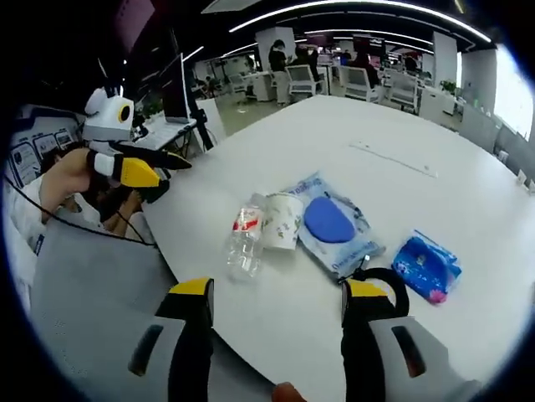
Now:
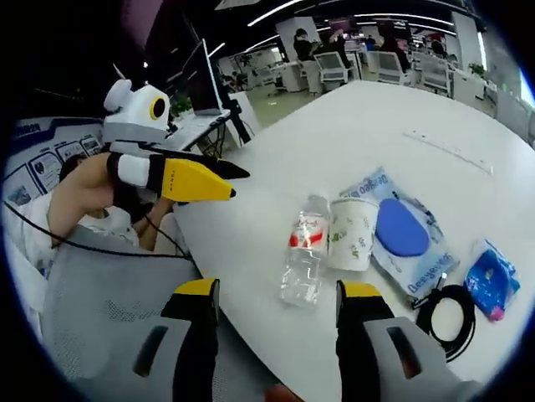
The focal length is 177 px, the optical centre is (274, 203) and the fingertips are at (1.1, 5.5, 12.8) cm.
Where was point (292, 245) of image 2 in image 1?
[234, 229]
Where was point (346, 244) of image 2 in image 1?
[273, 227]
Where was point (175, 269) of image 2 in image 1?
[144, 253]
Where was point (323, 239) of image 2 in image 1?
[258, 225]
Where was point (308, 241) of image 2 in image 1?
[245, 225]
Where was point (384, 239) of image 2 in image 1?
[312, 228]
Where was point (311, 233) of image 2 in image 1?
[248, 220]
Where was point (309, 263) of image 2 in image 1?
[247, 242]
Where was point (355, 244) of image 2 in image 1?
[280, 227]
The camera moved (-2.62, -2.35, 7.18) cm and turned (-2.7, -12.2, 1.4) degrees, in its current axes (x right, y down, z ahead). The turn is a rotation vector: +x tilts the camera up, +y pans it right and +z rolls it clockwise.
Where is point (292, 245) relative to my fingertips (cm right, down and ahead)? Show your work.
Same point in image 1: (234, 229)
Lens distortion: small
With the camera's turn undone = (234, 229) rotated by (2.7, 12.2, -1.4) degrees = (273, 220)
Disparity in y = 220 - 245 = -25 px
Pixels from centre = 220 - 203 = 17 px
Depth = (focal length * move down - pixels from centre * move ahead) / disparity = (177 * (-2.35) - 17 * 7.18) / (-25) = (-415.95 - 122.06) / (-25) = -538.01 / (-25) = 21.5 cm
Right of the camera ~ 2.3 cm
Down from the camera ~ 5.2 cm
From the fingertips = (right, down, depth) - fingertips = (2.3, 5.2, 21.5) - (1.1, 5.5, 12.8) = (1.2, -0.3, 8.7) cm
Between the fingers? no
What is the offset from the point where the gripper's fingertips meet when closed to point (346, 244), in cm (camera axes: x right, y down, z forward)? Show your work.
Same point in image 1: (273, 227)
Lens distortion: too large to triangulate
Depth ~ 18.2 cm
Right of the camera ~ 8.0 cm
Down from the camera ~ 4.5 cm
From the fingertips = (right, down, depth) - fingertips = (8.0, 4.5, 18.2) - (1.1, 5.5, 12.8) = (6.9, -1.0, 5.4) cm
Between the fingers? no
